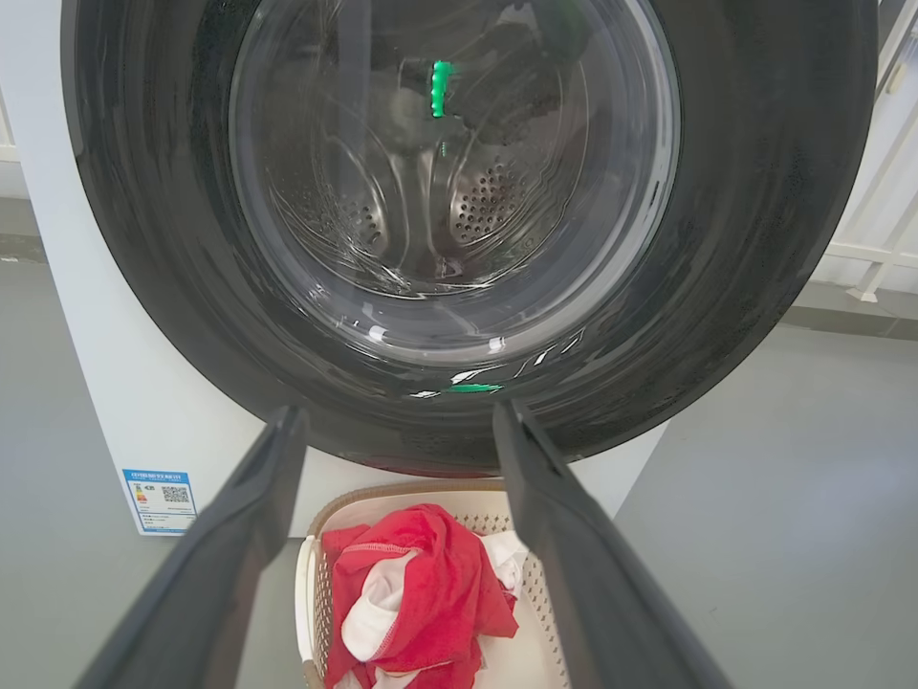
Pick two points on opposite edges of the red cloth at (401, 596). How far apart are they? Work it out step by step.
Physical size ≈ 15.6 cm
Edges: (333, 598), (505, 595)
Apparent size = √((505 - 333)² + (598 - 595)²) = 172 px
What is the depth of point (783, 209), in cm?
28.5
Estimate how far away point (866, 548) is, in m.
0.637
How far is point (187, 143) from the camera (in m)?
0.302
